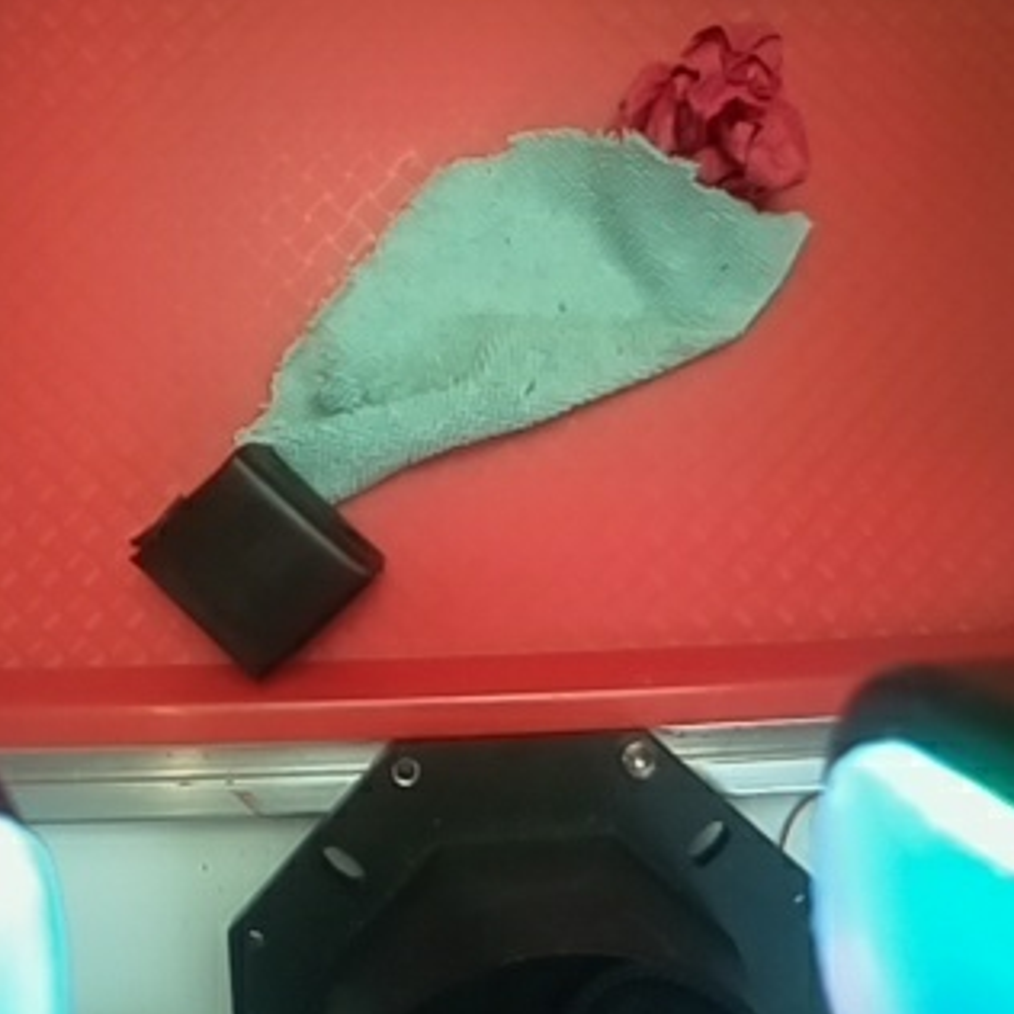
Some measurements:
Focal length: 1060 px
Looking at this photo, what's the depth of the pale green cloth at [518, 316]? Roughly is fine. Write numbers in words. Twenty-nine centimetres
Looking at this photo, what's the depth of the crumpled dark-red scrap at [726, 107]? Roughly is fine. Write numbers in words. Twenty-seven centimetres
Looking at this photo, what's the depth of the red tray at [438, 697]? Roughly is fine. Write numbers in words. Twenty-eight centimetres
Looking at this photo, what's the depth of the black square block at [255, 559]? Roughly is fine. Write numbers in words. Twenty-seven centimetres
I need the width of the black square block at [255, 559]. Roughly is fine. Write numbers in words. Five centimetres
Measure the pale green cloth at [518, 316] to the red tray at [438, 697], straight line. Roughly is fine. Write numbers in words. Eleven centimetres
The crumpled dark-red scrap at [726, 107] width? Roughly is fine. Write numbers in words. Four centimetres
